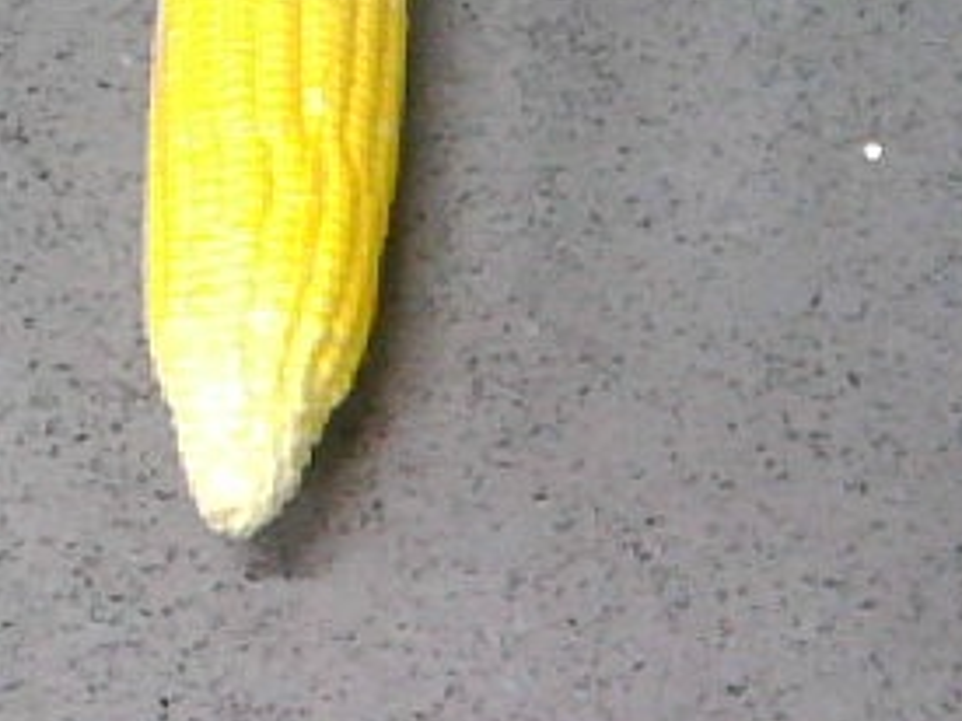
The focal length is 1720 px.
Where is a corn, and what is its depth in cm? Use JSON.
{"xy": [274, 113], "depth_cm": 31.6}
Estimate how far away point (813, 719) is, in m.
0.292
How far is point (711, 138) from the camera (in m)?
0.371
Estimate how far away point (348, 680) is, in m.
0.299
